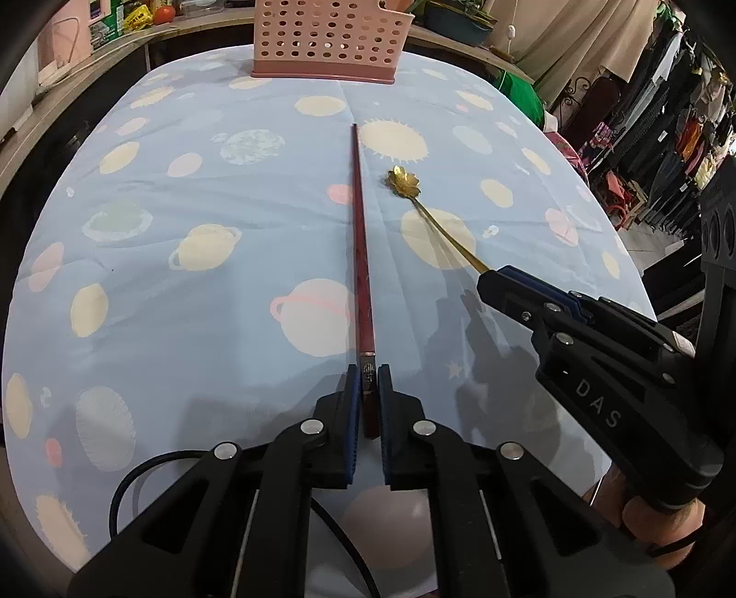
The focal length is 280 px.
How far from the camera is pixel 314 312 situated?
5.53 inches

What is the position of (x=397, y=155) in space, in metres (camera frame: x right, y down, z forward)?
(0.024, -0.118, 0.212)

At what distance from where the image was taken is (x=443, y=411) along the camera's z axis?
131 millimetres

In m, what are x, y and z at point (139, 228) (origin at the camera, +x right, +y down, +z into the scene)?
(-0.150, -0.046, 0.136)

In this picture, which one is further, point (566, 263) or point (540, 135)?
point (540, 135)

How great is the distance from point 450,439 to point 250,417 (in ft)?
0.288

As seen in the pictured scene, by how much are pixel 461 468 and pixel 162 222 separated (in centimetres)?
20.0

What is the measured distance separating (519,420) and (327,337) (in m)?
0.119

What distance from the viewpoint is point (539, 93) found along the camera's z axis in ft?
3.109

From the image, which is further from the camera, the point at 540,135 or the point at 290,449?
the point at 540,135

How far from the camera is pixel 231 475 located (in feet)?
0.189

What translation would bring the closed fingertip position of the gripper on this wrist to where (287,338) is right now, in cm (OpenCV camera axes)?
(-3.9, -1.5, 0.1)

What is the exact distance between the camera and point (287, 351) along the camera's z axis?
0.129 metres

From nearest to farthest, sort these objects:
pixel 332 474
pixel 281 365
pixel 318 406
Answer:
1. pixel 332 474
2. pixel 318 406
3. pixel 281 365

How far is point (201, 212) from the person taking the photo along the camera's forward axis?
0.496ft

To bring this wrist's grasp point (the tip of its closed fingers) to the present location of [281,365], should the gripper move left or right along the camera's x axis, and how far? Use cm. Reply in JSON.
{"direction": "left", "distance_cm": 4.1}

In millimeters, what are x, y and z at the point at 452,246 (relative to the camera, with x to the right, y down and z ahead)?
(56, -34, 179)

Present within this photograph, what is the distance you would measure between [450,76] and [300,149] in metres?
0.384

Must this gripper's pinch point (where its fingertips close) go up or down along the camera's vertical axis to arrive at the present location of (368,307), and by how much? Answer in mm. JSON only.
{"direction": "up", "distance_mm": 30}

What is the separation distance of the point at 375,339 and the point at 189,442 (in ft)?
0.350

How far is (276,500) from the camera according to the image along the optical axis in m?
0.050

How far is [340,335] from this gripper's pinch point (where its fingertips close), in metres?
0.023

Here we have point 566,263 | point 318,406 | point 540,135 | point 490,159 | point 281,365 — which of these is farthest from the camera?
point 540,135

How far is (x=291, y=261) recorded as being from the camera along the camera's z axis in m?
0.150

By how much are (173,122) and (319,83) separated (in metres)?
0.170

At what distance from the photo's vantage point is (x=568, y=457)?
131mm
